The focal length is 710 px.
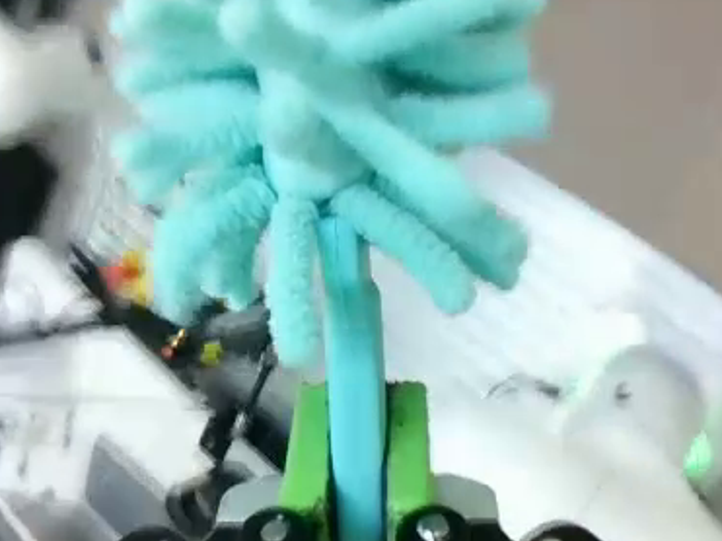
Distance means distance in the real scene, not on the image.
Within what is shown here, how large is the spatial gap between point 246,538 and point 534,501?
350 millimetres

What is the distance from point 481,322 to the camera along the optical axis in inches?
32.41

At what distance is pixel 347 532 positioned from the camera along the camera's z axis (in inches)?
4.68

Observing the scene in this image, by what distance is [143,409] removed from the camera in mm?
985

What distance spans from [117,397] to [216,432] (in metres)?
0.202

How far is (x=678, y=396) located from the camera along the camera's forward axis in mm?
662

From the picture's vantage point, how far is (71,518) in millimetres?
1059

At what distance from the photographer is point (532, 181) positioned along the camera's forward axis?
2.551 feet

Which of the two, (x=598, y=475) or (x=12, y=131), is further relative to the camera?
(x=12, y=131)

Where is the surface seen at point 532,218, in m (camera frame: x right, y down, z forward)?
(0.196, -0.059, 0.784)

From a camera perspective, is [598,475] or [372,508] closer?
[372,508]

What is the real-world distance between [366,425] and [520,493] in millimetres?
332

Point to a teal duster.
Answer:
(320, 36)

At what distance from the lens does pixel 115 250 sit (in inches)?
44.58

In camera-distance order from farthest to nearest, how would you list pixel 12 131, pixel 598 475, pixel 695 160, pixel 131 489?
pixel 131 489 > pixel 12 131 > pixel 695 160 > pixel 598 475

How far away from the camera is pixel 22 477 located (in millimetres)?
1182

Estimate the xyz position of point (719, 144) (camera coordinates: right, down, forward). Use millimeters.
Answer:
(314, -109, 553)

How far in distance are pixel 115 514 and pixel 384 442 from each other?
106.2 centimetres
